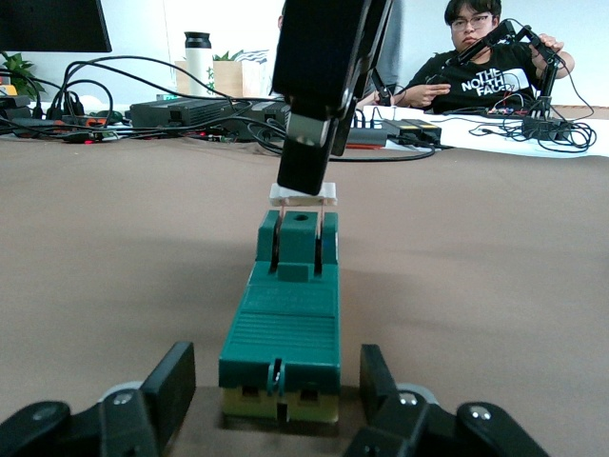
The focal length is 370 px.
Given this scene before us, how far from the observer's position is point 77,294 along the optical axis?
21.3 centimetres

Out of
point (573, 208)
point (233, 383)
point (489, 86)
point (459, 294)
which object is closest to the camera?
point (233, 383)

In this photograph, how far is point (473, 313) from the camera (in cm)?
20.2

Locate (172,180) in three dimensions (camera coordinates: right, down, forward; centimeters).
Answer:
(-15.6, -6.1, 42.7)

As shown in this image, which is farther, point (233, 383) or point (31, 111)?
point (31, 111)

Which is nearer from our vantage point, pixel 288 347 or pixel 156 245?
pixel 288 347

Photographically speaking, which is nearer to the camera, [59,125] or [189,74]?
[59,125]

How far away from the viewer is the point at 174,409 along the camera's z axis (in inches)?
5.16

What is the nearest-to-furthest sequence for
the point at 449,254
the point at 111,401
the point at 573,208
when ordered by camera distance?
the point at 111,401 → the point at 449,254 → the point at 573,208

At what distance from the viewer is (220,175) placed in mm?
448

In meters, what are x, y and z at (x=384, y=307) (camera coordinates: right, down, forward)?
(0.044, 0.042, 0.208)

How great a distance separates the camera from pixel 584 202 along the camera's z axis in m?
0.382

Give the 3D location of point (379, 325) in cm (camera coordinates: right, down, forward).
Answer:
(3.7, 4.8, 19.2)

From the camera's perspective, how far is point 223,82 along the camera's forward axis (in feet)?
3.601

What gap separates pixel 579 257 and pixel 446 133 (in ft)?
2.022

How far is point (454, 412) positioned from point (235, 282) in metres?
0.139

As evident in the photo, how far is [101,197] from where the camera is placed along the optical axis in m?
0.371

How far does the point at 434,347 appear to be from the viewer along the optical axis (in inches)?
7.00

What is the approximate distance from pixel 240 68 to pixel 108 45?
406 millimetres

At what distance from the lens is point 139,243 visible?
27.6 centimetres

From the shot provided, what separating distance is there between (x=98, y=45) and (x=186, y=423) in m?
0.863

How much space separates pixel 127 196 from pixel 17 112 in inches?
26.15

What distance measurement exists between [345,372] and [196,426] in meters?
0.065
